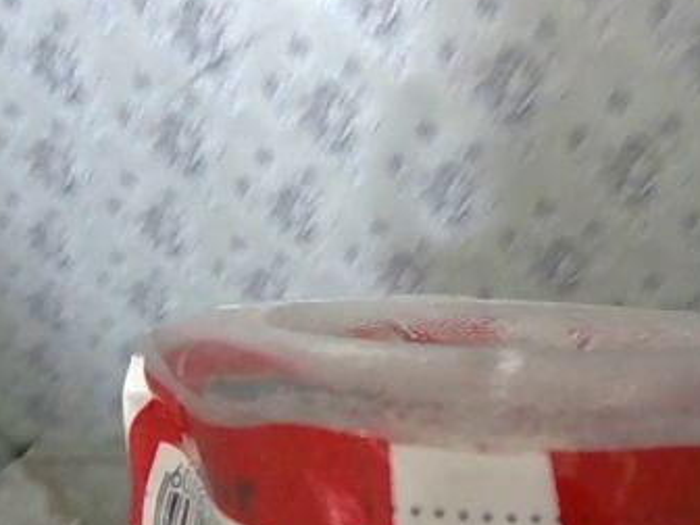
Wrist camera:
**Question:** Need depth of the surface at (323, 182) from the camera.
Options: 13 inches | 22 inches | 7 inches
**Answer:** 22 inches

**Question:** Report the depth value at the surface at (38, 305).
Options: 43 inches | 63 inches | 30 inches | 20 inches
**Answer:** 30 inches

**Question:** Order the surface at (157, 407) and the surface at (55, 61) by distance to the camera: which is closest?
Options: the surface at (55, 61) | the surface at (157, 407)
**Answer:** the surface at (157, 407)

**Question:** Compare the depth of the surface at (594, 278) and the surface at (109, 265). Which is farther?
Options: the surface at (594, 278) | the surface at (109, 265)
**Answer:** the surface at (109, 265)

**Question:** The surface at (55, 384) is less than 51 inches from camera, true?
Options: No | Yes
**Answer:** Yes

